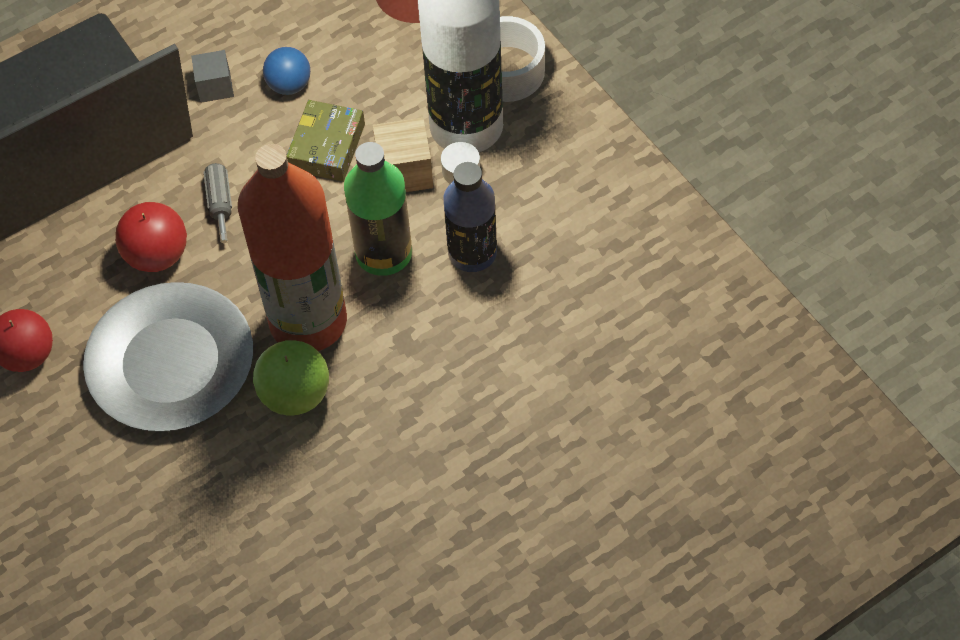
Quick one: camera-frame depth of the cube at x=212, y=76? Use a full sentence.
The camera sees the cube at x=212, y=76 at a depth of 2.08 meters.
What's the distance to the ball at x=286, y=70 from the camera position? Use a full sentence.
The distance from the camera to the ball at x=286, y=70 is 2.07 meters.
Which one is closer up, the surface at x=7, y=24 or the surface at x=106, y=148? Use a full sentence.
From the camera's viewpoint, the closer of the surface at x=7, y=24 and the surface at x=106, y=148 is the surface at x=106, y=148.
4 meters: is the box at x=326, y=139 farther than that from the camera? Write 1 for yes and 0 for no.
0
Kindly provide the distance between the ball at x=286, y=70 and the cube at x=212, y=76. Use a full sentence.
A string stretched from the ball at x=286, y=70 to the cube at x=212, y=76 would measure 0.09 meters.
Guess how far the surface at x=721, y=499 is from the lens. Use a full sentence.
The range from the camera to the surface at x=721, y=499 is 1.83 meters.
